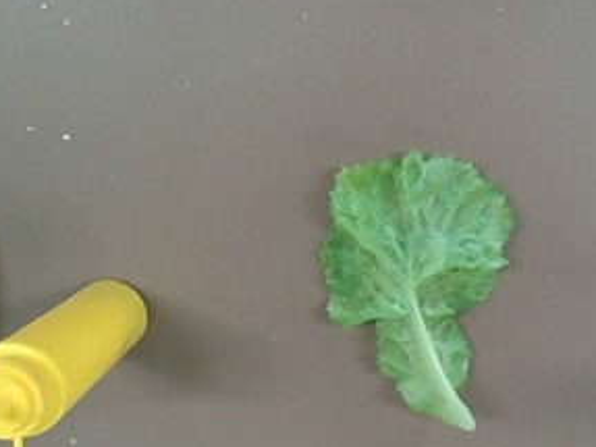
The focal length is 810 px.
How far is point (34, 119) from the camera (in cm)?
49.0
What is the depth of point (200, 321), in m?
0.517
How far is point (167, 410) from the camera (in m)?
0.532
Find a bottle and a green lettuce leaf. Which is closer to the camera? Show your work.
Bottle: pixel (32, 377), depth ~ 37.1 cm
Green lettuce leaf: pixel (414, 246), depth ~ 48.2 cm
Comparison: 37.1 < 48.2
Closer: bottle
